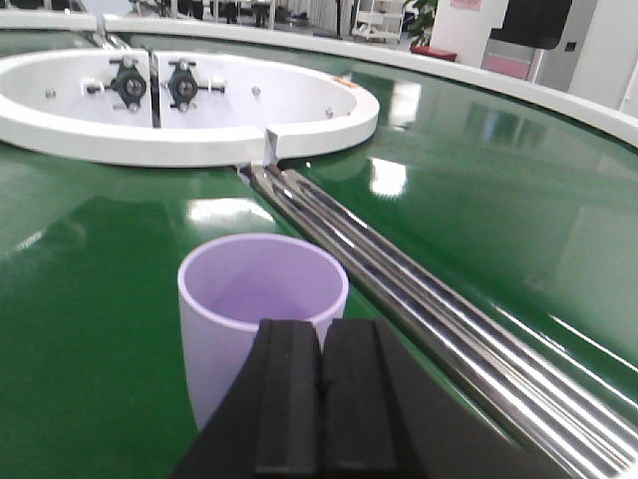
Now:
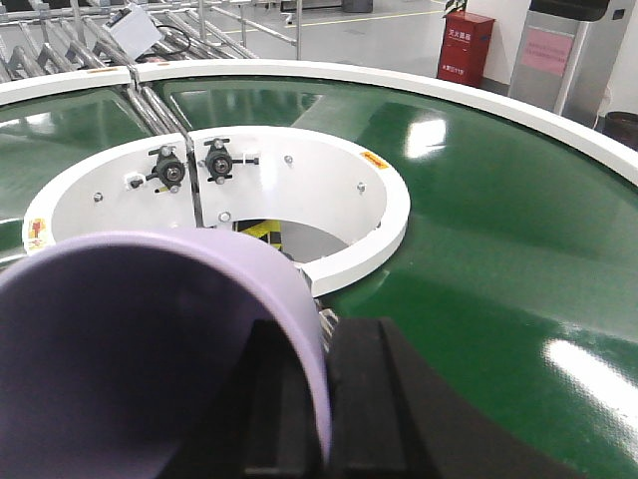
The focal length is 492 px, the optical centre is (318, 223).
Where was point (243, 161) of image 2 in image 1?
[209, 88]
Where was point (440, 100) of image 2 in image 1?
[407, 69]
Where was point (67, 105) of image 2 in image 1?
[26, 37]
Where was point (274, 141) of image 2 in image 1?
[242, 69]
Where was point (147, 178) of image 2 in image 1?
[105, 87]
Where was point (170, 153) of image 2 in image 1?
[133, 65]
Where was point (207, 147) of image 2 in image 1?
[172, 68]
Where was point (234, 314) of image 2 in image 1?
out of view
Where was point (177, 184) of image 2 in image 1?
[137, 102]
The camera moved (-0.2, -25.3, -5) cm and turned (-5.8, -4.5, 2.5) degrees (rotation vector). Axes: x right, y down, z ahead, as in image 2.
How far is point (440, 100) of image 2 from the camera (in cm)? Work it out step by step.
Match in image 1: (407, 69)
Lens distortion: small
Corrected for the turn = (407, 69) rotated by (5.8, 4.5, -2.5) degrees = (444, 4)
Parallax in y = 4 - 100 = -96 px
Pixels from centre = 4 - 223 = -219 px
Depth = (focal length · move down - pixels from centre · move ahead) / parallax = (492 · (-25.3) - (-219) · (-5)) / (-96) = (-12447.6 - 1095) / (-96) = -13542.6 / (-96) = 141.1 cm
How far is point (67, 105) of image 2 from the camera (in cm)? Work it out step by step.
Match in image 1: (26, 37)
Lens distortion: small
Corrected for the turn = (26, 37) rotated by (5.8, 4.5, -2.5) degrees = (56, 0)
Parallax in y = 0 - 105 = -105 px
Pixels from centre = 0 - 223 = -223 px
Depth = (focal length · move down - pixels from centre · move ahead) / parallax = (492 · (-25.3) - (-223) · (-5)) / (-105) = (-12447.6 - 1115) / (-105) = -13562.6 / (-105) = 129.2 cm
